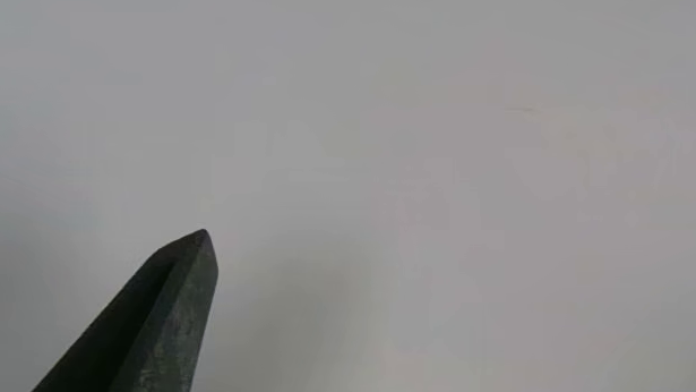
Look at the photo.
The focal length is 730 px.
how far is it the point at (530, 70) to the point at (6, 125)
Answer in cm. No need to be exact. 21 cm
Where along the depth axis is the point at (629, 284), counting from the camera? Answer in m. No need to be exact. 0.28 m
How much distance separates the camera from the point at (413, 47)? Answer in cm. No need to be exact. 32 cm
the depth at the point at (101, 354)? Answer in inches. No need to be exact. 4 in
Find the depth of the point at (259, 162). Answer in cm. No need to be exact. 29 cm
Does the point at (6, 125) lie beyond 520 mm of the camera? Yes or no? no
